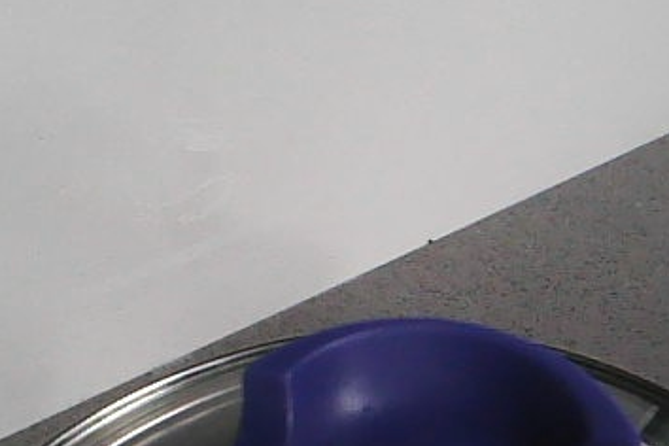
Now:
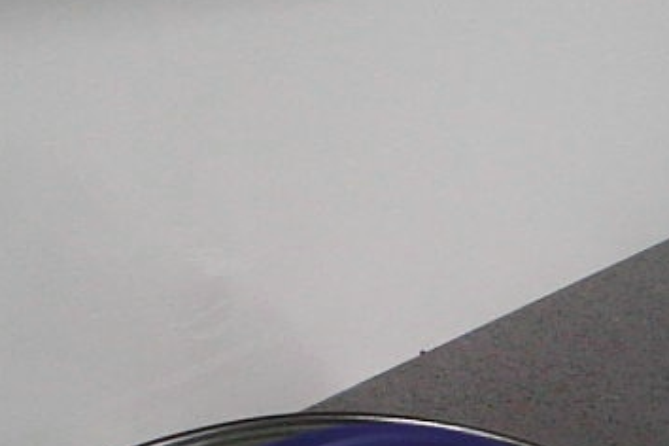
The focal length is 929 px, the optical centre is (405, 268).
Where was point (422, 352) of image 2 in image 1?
[429, 241]
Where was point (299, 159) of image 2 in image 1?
[289, 15]
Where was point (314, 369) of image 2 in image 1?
[313, 257]
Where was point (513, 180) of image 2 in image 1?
[527, 49]
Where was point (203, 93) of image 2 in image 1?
out of view
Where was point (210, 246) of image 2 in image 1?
[192, 114]
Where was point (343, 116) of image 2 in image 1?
out of view
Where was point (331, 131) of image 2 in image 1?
out of view
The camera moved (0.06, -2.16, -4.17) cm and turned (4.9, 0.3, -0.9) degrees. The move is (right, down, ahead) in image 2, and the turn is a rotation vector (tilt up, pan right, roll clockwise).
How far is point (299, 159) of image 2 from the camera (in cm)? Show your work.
Same point in image 1: (289, 15)
Lens distortion: small
Without the rotation = (289, 15) rotated by (-4.9, -0.3, 0.9) degrees = (290, 97)
Parallax in y = 97 - 159 = -62 px
Pixels from centre = 97 - 268 = -171 px
Depth = (focal length * move down - pixels from centre * move ahead) / parallax = (929 * (-2.16) - (-171) * (-4.17)) / (-62) = (-2006.64 - 713.07) / (-62) = -2719.71 / (-62) = 43.9 cm
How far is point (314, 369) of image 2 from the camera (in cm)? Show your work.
Same point in image 1: (313, 257)
Lens distortion: small
Without the rotation = (313, 257) rotated by (-4.9, -0.3, 0.9) degrees = (307, 335)
Parallax in y = 335 - 369 = -34 px
Pixels from centre = 335 - 268 = 67 px
Depth = (focal length * move down - pixels from centre * move ahead) / parallax = (929 * (-2.16) - 67 * (-4.17)) / (-34) = (-2006.64 - (-279.39)) / (-34) = -1727.25 / (-34) = 50.8 cm
